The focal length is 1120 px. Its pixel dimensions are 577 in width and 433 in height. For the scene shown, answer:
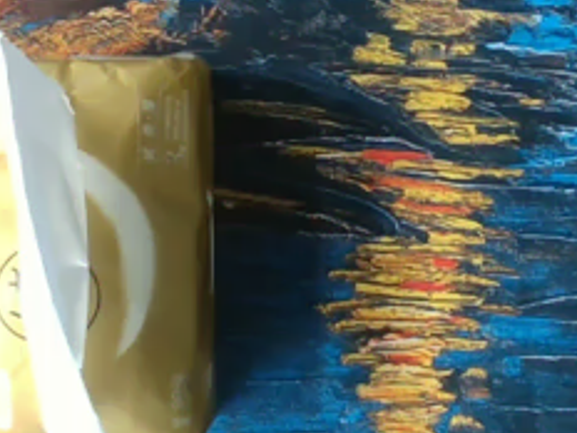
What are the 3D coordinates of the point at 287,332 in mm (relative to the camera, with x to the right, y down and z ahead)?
(0, 44, 427)

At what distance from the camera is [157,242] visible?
1.213 ft

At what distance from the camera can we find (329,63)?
0.424 meters

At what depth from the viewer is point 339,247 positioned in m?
0.426

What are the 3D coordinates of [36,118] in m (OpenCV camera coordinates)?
(-0.074, -0.029, 0.328)

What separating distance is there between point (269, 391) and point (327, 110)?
0.357 ft

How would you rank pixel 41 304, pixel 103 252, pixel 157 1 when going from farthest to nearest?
pixel 157 1, pixel 103 252, pixel 41 304

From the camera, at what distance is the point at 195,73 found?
0.376 meters

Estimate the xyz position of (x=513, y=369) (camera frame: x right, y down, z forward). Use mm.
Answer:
(86, 58, 428)

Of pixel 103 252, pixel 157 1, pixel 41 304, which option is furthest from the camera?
pixel 157 1

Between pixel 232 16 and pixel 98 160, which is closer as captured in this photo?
pixel 98 160

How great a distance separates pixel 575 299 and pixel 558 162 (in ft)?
0.172

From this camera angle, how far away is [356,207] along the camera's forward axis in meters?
0.425

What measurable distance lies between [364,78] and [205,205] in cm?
8.4

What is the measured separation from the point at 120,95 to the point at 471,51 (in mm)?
138

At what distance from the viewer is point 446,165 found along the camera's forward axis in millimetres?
424

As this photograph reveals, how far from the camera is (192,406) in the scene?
0.379 m

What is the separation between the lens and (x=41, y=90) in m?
0.338

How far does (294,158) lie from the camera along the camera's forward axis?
16.73 inches

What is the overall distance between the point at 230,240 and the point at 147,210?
63mm

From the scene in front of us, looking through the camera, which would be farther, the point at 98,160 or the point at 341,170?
the point at 341,170

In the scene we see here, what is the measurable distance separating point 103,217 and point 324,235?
9.8cm

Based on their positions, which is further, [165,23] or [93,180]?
[165,23]
